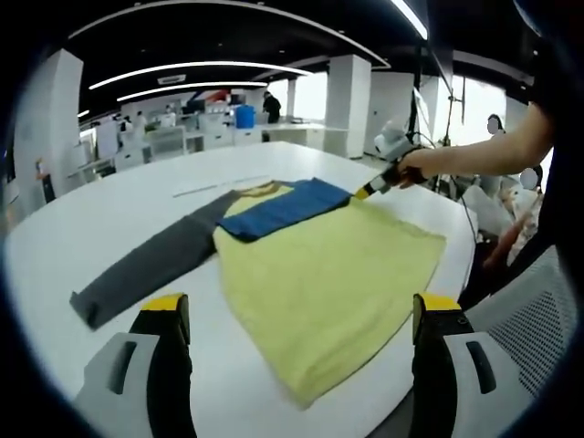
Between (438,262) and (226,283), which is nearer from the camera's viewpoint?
(226,283)

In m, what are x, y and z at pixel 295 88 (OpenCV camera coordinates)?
(-0.172, -4.324, 5.681)

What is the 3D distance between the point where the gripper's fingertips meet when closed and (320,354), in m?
0.087

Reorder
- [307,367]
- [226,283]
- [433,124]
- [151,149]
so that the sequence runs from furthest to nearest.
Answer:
[433,124], [151,149], [226,283], [307,367]

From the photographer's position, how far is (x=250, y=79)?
5.763m

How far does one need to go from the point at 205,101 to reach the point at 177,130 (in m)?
4.605

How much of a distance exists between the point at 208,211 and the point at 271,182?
0.205m

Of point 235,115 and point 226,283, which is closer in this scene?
point 226,283

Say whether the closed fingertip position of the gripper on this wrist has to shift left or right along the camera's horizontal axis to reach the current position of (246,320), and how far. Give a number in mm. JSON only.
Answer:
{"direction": "left", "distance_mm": 54}

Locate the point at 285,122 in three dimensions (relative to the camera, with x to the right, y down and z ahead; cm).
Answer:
(-33.8, -206.4, 401.7)

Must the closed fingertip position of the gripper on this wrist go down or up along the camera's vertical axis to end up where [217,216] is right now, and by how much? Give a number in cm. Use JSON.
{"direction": "up", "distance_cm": 4.6}

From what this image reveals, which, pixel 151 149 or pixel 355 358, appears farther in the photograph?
pixel 151 149

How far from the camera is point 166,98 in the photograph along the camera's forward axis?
459.9 cm

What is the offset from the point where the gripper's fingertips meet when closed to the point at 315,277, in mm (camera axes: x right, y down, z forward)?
(22, 31, 116)

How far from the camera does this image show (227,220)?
1.102 ft

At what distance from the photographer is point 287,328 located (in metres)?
0.174

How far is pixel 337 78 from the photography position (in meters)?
3.810

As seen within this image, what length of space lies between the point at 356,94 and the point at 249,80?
435.5 centimetres

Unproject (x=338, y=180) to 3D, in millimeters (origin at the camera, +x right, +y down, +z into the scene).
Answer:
(121, -107, 591)

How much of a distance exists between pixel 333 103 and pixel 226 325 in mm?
4953

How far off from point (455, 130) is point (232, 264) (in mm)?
4626

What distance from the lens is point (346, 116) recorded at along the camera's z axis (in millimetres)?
4004

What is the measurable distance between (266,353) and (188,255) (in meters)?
0.187

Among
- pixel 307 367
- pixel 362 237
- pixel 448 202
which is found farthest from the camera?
pixel 448 202

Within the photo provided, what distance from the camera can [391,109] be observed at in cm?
416.1

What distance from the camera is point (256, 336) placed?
16.3 cm

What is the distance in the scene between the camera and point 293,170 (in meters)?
0.652
